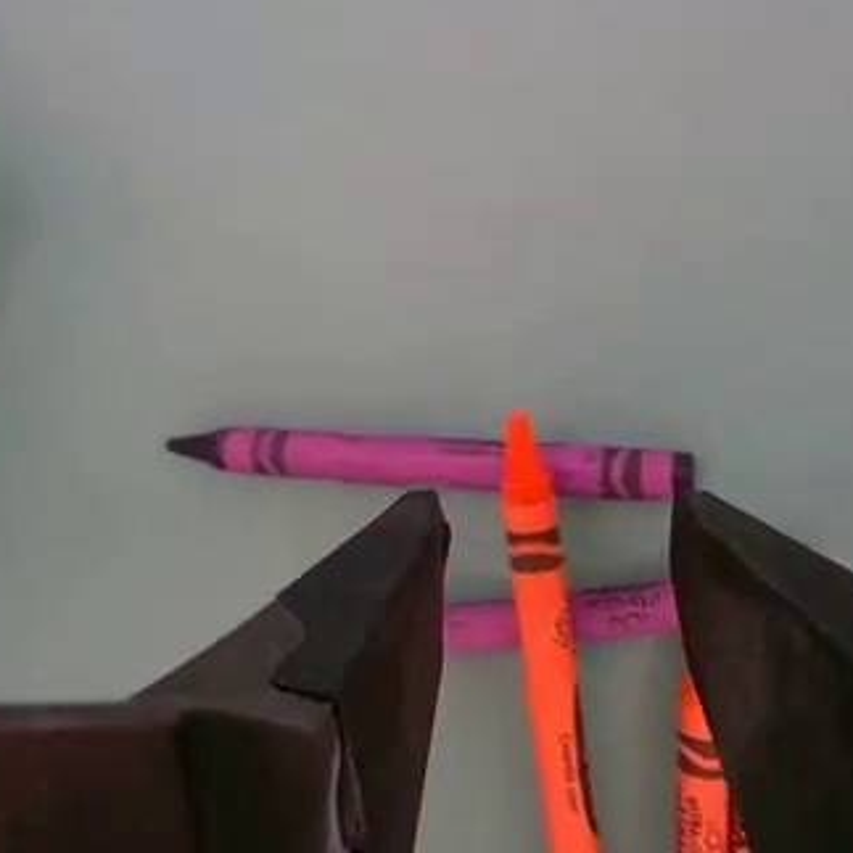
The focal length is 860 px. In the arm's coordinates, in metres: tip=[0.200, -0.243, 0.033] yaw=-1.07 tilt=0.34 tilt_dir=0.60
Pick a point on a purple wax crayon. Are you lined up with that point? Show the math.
Purple wax crayon: pixel (624, 611)
Where the gripper would land: (547, 501)
Gap right in the image ≈ 0.013 m
Gap up in the image ≈ -0.018 m
Image right, in the arm's axes = (cos(yaw), sin(yaw)) = (cos(-1.07), sin(-1.07)) = (0.480, -0.877)
Image up, in the arm's axes = (-sin(yaw), cos(yaw)) = (0.877, 0.480)
Move = gap right × image right + gap up × image up = 0.013 × (0.480, -0.877) + (-0.018) × (0.877, 0.480) = (-0.010, -0.020) m
New position = tip + move = (0.200, -0.243) + (-0.010, -0.020) = (0.190, -0.263) m
Distance to move = √((-0.010)² + (-0.020)²) = 0.022 m
Lined up (within 0.02 m)? 0.022 ≥ 0.02, so no
